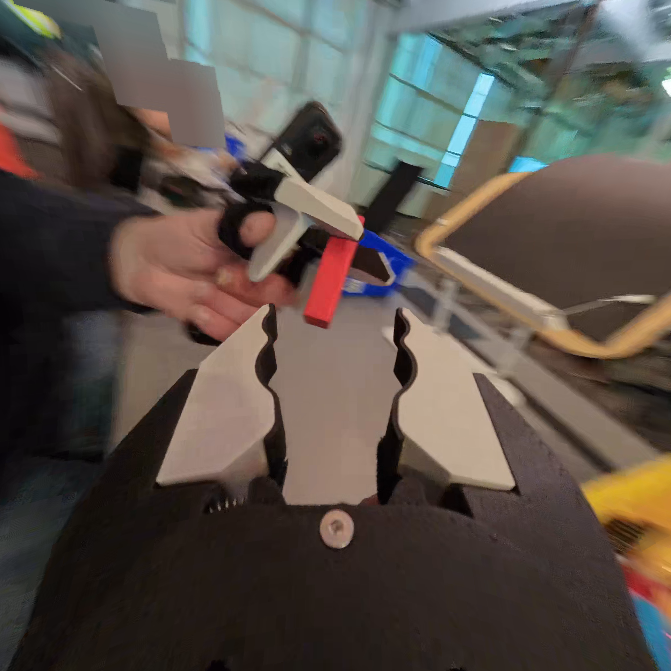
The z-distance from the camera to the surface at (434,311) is 0.705 m.
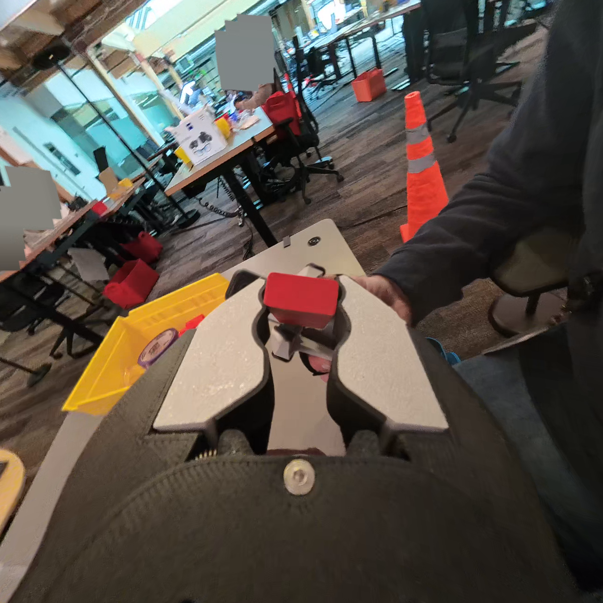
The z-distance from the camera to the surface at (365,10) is 3.646 m.
